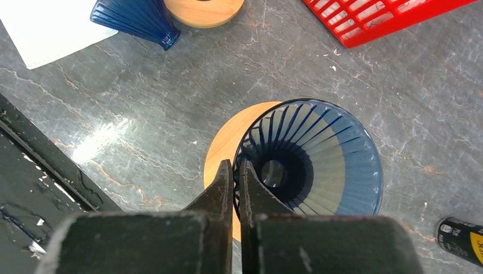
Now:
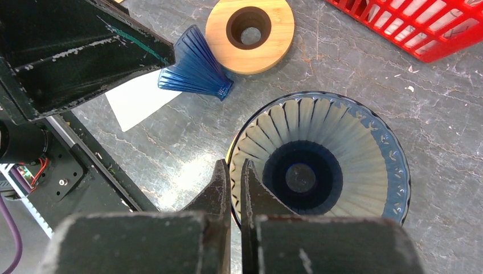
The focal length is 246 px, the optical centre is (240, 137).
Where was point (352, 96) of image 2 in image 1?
[289, 67]
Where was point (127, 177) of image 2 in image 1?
[33, 128]
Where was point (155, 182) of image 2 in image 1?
[75, 135]
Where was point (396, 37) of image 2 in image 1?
[330, 21]
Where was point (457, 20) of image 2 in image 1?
[379, 12]
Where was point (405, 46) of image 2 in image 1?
[335, 30]
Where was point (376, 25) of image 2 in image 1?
[316, 6]
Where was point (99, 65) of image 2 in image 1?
moved
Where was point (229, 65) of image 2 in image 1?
[178, 13]
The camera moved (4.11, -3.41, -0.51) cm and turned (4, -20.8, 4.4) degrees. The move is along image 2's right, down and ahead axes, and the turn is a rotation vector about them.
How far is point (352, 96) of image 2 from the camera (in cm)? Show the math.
Same point in image 1: (289, 67)
Lens distortion: small
Corrected for the turn = (289, 67) rotated by (-4, 20.8, -4.4) degrees = (386, 69)
Shift in x = 386 - 352 = 34 px
Pixels from centre = 386 - 240 = 146 px
Depth = (focal length * move right - pixels from centre * move ahead) / shift = (246 * 4.11 - 146 * (-0.51)) / 34 = (1011.06 - (-74.46)) / 34 = 1085.52 / 34 = 31.9 cm
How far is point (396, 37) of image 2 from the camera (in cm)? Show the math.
Same point in image 1: (330, 21)
Lens distortion: small
Corrected for the turn = (330, 21) rotated by (-4, 20.8, -4.4) degrees = (435, 7)
Shift in x = 435 - 396 = 39 px
Pixels from centre = 435 - 240 = 195 px
Depth = (focal length * move right - pixels from centre * move ahead) / shift = (246 * 4.11 - 195 * (-0.51)) / 39 = (1011.06 - (-99.45)) / 39 = 1110.51 / 39 = 28.5 cm
